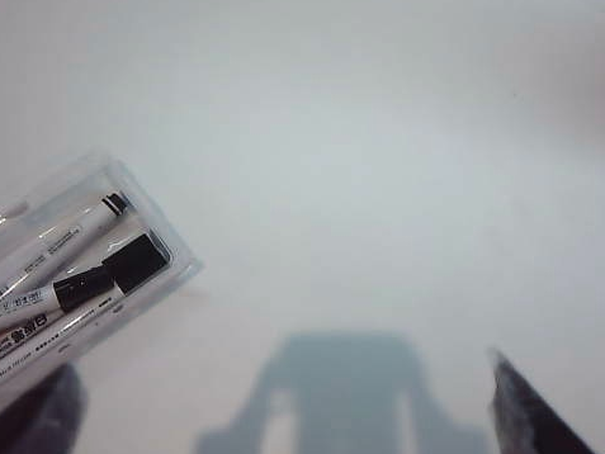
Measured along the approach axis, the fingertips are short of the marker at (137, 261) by 8.4in.
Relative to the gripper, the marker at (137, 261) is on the left.
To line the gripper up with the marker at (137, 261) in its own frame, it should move 4.9in left and 6.7in down.
